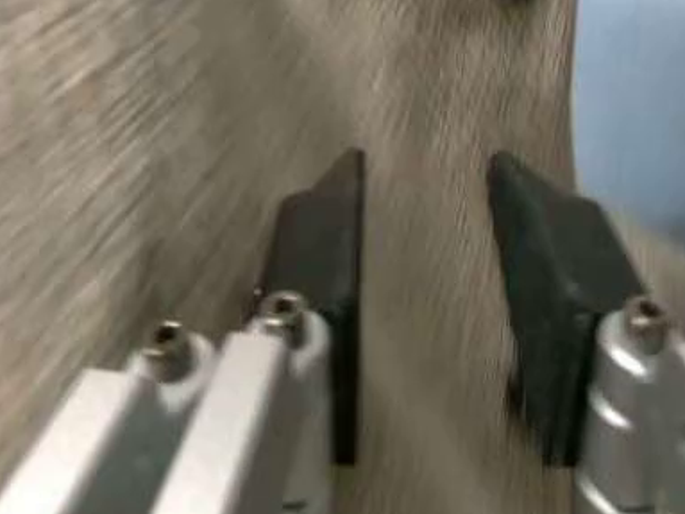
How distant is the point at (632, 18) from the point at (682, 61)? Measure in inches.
2.9 inches or so.
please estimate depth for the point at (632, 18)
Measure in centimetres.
I'd estimate 64.8 centimetres.
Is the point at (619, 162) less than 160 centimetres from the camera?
yes
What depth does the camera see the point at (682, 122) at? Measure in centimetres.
Roughly 63.1 centimetres.
